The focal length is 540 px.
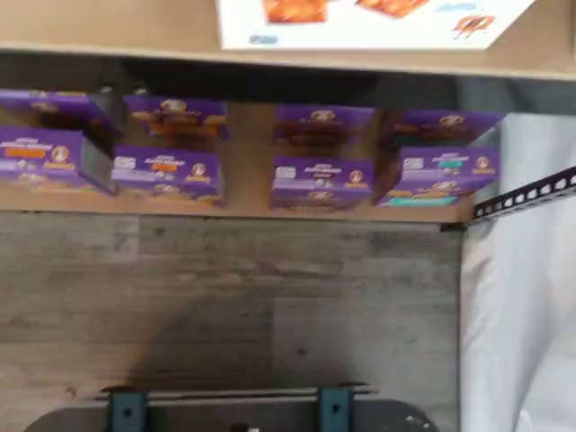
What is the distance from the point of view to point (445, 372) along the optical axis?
100.2 cm

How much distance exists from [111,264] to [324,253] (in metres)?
0.390

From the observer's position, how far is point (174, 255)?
3.270ft

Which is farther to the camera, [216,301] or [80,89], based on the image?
[216,301]

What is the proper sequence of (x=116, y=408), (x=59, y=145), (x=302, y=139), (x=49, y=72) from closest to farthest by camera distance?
(x=49, y=72) < (x=116, y=408) < (x=59, y=145) < (x=302, y=139)

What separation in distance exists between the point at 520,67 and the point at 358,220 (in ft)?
2.400

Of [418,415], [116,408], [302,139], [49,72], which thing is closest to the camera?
[49,72]

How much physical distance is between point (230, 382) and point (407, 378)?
32.1cm

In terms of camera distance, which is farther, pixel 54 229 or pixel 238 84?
pixel 54 229

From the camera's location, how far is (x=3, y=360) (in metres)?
0.959

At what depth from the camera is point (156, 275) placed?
0.991 metres

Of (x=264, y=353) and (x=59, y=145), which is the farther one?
(x=264, y=353)

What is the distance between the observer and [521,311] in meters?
0.968

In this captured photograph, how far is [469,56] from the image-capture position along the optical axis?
295 mm

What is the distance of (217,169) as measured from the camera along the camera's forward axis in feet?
2.446

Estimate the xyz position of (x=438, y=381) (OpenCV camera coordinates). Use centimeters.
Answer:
(26.2, 28.4, 99.9)

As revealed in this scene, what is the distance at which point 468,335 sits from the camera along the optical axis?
3.191 ft

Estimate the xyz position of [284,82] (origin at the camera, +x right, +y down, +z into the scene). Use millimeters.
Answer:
(-6, -84, 317)

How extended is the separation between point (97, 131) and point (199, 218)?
230 millimetres

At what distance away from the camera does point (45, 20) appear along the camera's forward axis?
0.919 feet

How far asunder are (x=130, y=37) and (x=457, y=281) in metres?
0.860

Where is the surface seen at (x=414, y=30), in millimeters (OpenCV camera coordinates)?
(58, -96, 268)

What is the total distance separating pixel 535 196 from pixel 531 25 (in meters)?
0.494
